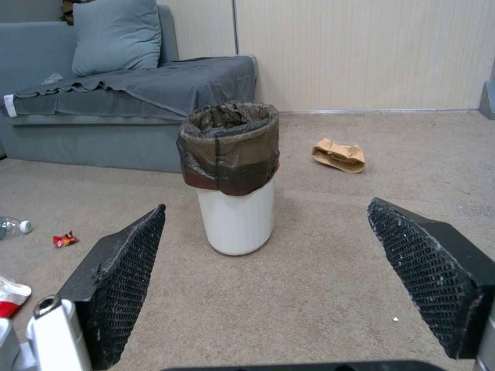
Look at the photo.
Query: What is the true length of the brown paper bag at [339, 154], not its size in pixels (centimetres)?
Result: I'd guess 20.6 centimetres.
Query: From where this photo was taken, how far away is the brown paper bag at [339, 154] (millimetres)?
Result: Around 964 millimetres.
